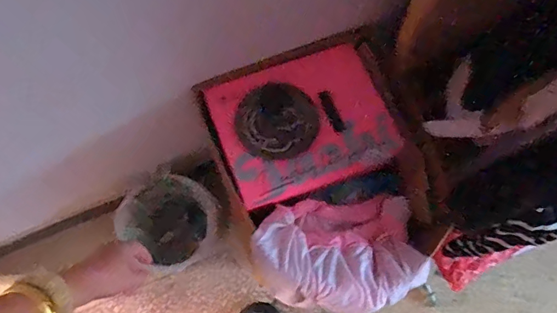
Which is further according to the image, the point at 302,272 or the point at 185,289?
the point at 185,289

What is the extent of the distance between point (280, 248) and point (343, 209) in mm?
151

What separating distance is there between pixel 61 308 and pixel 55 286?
0.022m

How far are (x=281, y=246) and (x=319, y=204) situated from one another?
0.116 m

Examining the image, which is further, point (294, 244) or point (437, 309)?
point (437, 309)

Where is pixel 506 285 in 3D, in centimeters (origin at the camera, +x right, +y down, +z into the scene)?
(63.0, 35.8, 119.3)

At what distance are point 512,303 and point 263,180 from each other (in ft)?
2.965

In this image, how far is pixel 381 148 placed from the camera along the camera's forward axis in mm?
757

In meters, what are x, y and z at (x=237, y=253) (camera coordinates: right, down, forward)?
(-0.115, 0.273, 1.219)

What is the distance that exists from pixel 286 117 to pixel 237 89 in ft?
0.328

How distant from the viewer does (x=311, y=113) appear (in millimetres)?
762

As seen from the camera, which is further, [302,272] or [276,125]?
[276,125]

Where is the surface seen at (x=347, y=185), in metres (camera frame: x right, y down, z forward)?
(0.129, 0.054, 0.805)

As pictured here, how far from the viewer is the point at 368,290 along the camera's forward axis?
66.2cm

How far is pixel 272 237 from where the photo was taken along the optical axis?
28.18 inches

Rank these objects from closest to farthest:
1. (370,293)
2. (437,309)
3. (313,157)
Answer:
(370,293), (313,157), (437,309)

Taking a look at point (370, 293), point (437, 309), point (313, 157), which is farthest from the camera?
point (437, 309)

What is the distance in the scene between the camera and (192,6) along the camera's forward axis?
72.2cm

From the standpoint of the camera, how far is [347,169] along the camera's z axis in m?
0.762

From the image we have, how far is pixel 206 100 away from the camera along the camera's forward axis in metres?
0.754

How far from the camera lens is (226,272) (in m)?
1.216

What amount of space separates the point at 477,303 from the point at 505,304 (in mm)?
80

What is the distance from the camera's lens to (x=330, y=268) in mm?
688
